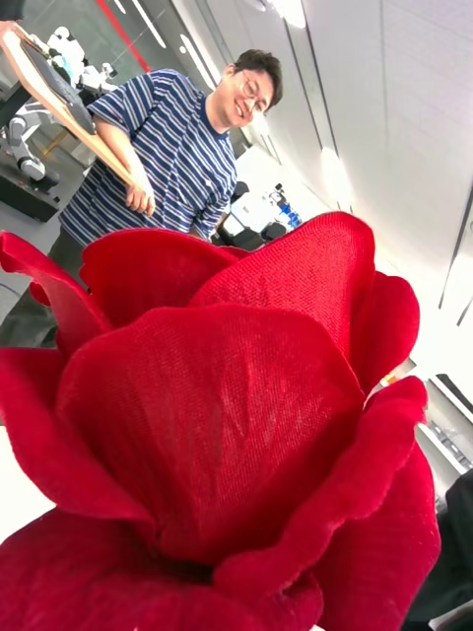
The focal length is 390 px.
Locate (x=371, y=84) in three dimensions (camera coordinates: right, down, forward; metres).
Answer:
(1.172, -1.979, 3.264)

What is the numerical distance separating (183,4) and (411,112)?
3.981 m

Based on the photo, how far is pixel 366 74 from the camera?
3.243 m

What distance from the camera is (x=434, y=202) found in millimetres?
3582

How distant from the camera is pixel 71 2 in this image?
13.359ft

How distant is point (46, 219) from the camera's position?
3423 mm

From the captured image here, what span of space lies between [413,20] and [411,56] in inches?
9.51

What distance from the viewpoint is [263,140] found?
598.9 cm

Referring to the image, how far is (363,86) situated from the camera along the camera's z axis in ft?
11.084

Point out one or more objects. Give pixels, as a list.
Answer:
- red flower [218,424]

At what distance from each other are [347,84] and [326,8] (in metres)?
0.627

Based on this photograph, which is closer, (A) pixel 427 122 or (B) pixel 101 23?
(A) pixel 427 122

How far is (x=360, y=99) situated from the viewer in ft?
11.523

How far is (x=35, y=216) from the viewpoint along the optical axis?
3327 mm

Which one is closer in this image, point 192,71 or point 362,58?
point 362,58

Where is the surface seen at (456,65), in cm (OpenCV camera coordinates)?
(144.0, -162.6, 247.7)

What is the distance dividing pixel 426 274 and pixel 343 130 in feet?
6.331

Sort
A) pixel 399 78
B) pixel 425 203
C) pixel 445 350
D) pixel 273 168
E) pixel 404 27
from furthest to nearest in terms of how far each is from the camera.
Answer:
pixel 273 168 > pixel 445 350 > pixel 425 203 > pixel 399 78 > pixel 404 27
